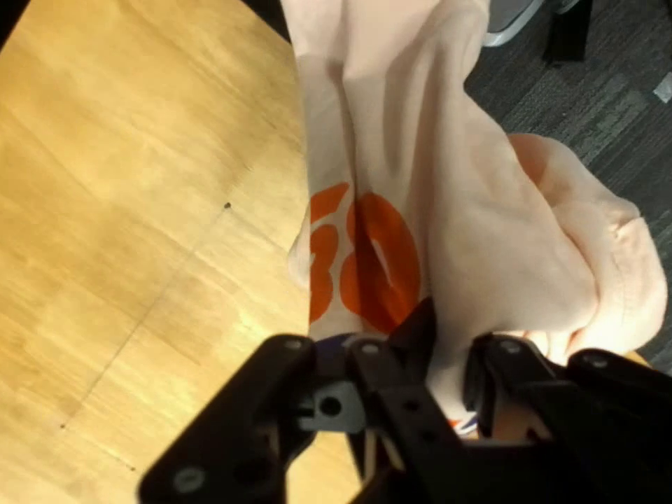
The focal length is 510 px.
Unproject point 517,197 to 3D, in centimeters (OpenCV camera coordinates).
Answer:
(5.7, -1.7, 16.0)

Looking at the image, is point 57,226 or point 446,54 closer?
point 446,54

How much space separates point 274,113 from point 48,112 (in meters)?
0.167

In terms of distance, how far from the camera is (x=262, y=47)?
1.219 ft

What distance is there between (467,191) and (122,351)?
0.378m

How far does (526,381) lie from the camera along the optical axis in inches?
4.38

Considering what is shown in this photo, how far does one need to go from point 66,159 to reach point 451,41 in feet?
1.093

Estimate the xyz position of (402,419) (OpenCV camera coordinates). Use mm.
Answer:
(12, 30, 93)

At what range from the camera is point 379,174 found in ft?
0.563

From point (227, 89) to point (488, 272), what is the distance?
29.1 centimetres

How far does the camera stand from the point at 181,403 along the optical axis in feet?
1.524

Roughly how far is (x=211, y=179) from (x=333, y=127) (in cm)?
24.1

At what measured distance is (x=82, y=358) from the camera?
44.8 centimetres

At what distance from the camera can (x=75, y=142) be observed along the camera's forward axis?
1.289 feet

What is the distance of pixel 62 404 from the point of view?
0.462 meters

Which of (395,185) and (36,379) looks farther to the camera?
(36,379)

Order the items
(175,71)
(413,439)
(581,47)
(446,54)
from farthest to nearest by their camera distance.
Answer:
(581,47), (175,71), (446,54), (413,439)

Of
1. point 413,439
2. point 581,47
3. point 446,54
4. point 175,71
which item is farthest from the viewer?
point 581,47

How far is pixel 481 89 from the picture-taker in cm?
116.1

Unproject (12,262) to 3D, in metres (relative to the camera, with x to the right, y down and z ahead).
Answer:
(-0.262, 0.009, 0.423)

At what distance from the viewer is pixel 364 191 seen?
0.173 meters

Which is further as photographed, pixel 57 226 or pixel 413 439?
pixel 57 226

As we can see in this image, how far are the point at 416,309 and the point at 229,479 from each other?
8.2 cm
